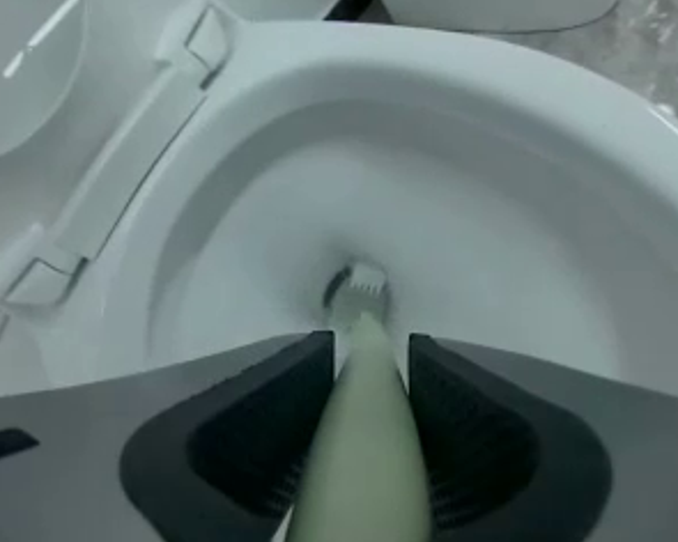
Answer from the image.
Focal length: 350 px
Operator: What's the depth of the toilet brush near <355, 481> in this frame, in centimeters?
Robot: 8.4 cm
Operator: Estimate depth: the surface at <603, 49>. Answer in centimeters.
Robot: 46.8 cm
Operator: Estimate the distance from the camera to the surface at <196, 219>. Answer in centimeters.
Robot: 31.9 cm
Operator: Can you tell how far the surface at <120, 214> is from the camera, in centimeters?
Robot: 26.5 cm
Operator: How far does the camera sit from the surface at <226, 58>, in centimeters?
Robot: 27.6 cm
Operator: Figure out whether the surface at <295, 74> or the surface at <387, 460> is nearer the camera.
Robot: the surface at <387, 460>
